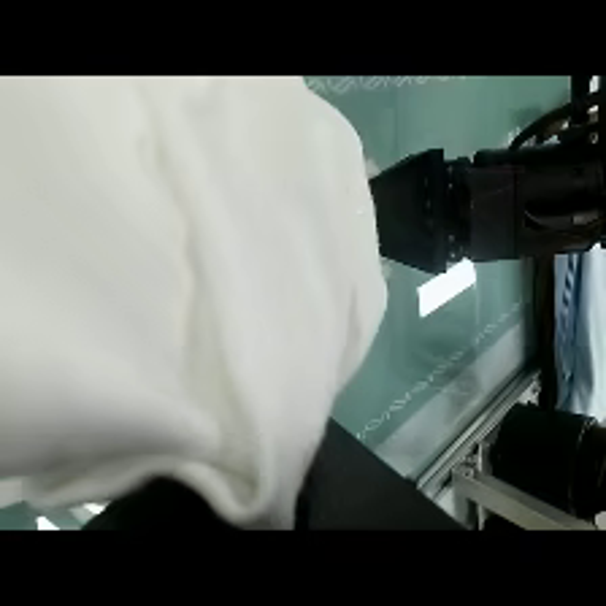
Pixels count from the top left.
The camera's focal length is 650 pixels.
Checking: how far is pixel (523, 363) from my camera right now? Use cm. Return JSON.
Answer: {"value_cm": 67.3}
Which of pixel (463, 282) and pixel (366, 96) is the camera farther from? Return JSON.
Answer: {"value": "pixel (463, 282)"}
What's the range from the camera to pixel (480, 334)? Use cm. Return JSON.
Answer: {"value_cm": 58.9}
What's the camera depth reading for pixel (501, 344)? Use cm. Return JSON.
Answer: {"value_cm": 62.8}
dist pixel (501, 344) to pixel (477, 282)? Use cm. Return JSON.
Answer: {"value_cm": 8.8}
